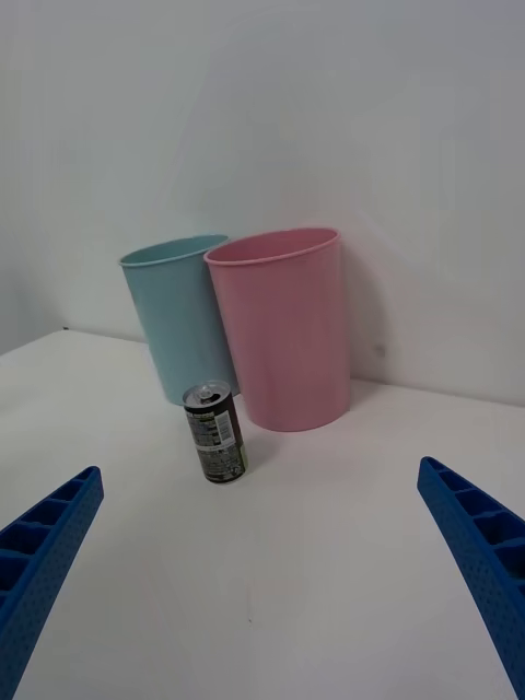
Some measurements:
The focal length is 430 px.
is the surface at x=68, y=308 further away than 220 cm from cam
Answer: no
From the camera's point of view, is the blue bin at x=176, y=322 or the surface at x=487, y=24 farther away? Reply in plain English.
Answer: I'd go with the blue bin at x=176, y=322.
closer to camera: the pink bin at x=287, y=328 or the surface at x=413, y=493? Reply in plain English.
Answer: The surface at x=413, y=493, it seems.
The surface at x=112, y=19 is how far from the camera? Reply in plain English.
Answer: Around 61.7 cm.
